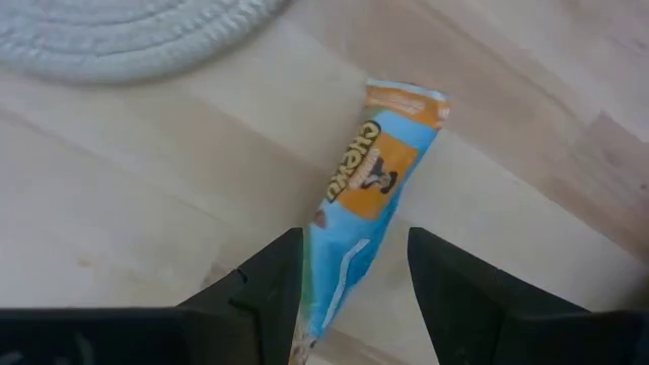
Image up/down needed from the gripper's centerline for the orange-and-blue granola bar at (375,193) ... up
the orange-and-blue granola bar lateral position vs fingertips ... right by 0.3 inches
forward reach from fingertips to the orange-and-blue granola bar ... 0.6 inches
